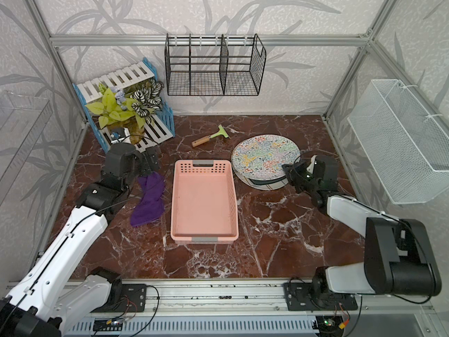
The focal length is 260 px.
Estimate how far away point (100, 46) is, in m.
1.005
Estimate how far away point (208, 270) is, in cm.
80.1
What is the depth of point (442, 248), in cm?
70.7
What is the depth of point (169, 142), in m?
1.134
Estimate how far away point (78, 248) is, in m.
0.463
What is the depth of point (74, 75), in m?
1.094
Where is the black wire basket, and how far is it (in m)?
(194, 65), 1.076 m
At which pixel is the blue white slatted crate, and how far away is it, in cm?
(85, 90), 92.6 cm
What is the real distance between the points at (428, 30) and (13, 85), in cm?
126.0
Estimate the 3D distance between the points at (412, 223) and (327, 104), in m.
0.853
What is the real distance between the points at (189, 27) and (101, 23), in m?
0.320
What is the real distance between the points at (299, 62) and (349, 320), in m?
0.891
